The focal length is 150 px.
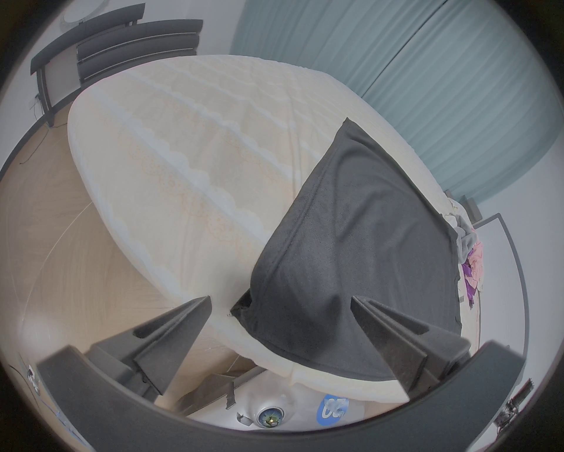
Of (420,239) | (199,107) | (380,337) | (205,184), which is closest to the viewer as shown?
(380,337)

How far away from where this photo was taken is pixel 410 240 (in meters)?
0.22

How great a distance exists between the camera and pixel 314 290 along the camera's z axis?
0.11m

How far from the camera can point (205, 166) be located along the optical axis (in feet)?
0.41

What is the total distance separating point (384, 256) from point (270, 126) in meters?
0.22

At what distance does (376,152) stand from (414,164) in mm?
501

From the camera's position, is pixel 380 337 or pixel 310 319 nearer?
pixel 380 337

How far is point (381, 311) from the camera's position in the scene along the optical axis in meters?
0.07

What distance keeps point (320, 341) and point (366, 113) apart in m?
0.85

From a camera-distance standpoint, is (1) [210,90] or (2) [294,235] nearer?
(2) [294,235]

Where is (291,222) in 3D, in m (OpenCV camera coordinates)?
(0.009, -0.003, 0.134)

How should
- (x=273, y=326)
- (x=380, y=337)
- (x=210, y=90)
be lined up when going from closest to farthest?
(x=380, y=337)
(x=273, y=326)
(x=210, y=90)

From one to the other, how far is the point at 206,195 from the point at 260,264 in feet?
0.23

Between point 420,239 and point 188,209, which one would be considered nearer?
point 188,209

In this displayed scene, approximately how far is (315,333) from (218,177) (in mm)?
150

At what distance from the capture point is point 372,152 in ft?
0.98

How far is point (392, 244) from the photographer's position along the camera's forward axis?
0.19 metres

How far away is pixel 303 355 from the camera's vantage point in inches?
3.74

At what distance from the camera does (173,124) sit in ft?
0.41

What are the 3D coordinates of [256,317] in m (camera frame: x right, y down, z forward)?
(-0.017, 0.063, 0.097)

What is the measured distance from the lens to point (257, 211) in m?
0.13

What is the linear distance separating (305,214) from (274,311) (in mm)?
86

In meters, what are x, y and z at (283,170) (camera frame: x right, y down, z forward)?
(0.003, -0.060, 0.160)
